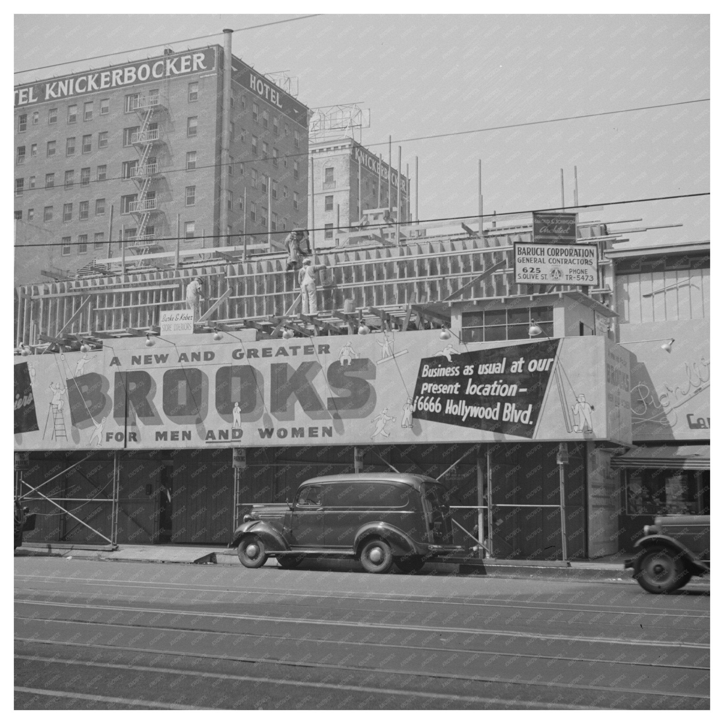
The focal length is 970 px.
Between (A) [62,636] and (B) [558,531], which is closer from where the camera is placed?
(A) [62,636]

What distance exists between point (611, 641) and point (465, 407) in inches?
507

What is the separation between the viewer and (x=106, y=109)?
261ft

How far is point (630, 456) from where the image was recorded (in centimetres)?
2494

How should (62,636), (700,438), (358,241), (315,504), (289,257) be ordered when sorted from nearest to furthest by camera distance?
(62,636) < (315,504) < (700,438) < (289,257) < (358,241)

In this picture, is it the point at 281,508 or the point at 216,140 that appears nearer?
the point at 281,508

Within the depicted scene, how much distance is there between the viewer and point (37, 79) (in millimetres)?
76375

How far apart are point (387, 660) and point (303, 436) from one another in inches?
620

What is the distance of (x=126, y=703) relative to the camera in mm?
7957

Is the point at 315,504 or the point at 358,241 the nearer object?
the point at 315,504

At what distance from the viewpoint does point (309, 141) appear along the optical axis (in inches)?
2798

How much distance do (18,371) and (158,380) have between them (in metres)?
5.03

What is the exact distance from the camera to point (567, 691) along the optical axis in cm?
829

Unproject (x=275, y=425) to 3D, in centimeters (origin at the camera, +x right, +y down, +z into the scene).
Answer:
(-229, 169, 2558)

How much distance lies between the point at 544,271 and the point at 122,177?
189 feet

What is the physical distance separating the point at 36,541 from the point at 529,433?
15761 millimetres

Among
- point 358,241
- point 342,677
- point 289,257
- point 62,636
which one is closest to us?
point 342,677

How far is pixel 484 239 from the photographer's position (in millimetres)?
31234

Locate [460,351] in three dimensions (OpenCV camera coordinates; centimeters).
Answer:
(244, -26, 2392)

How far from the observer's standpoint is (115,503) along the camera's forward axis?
26.3 meters

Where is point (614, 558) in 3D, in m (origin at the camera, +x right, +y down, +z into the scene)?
(6.32, 4.91, 24.16)

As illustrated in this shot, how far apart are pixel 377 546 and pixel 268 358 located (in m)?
7.68

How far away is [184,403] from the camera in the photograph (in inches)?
1045
